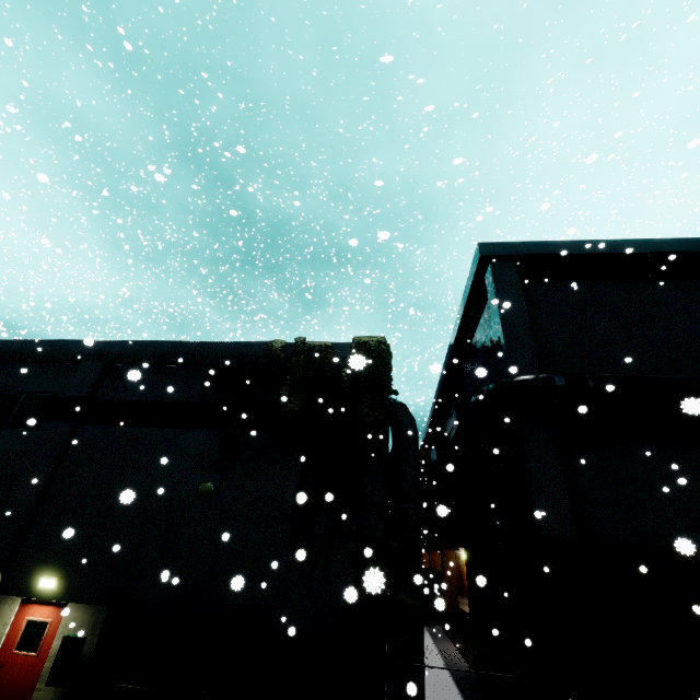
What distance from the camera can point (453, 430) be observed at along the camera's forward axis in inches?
1021

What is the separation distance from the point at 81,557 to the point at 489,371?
16.6 metres

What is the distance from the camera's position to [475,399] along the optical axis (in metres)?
12.1

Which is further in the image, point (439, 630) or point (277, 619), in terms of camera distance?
point (439, 630)

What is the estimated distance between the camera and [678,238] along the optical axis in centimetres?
1361

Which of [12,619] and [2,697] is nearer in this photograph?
[2,697]

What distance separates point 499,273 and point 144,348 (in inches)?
566

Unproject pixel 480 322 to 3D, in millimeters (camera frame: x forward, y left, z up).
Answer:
(17844, -6664, 1422)

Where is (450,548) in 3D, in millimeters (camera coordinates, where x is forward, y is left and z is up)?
(25891, -7403, -14685)

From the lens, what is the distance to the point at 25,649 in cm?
938

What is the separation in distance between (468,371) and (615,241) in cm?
934

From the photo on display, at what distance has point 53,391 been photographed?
13.4m

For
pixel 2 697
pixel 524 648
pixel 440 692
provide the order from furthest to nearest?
1. pixel 440 692
2. pixel 524 648
3. pixel 2 697

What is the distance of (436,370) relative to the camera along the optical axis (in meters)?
4.30

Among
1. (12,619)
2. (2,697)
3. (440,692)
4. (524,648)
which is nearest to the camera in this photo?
(2,697)

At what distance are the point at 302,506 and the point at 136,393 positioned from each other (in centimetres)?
771

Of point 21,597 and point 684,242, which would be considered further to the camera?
point 684,242

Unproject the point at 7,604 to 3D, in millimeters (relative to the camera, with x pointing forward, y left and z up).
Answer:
(9906, 9705, -7198)

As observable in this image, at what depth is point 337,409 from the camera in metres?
11.8

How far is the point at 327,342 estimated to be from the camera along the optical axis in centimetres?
1302

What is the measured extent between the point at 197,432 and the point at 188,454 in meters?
0.75

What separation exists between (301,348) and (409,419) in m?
4.72

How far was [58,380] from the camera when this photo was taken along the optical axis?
13.6 m
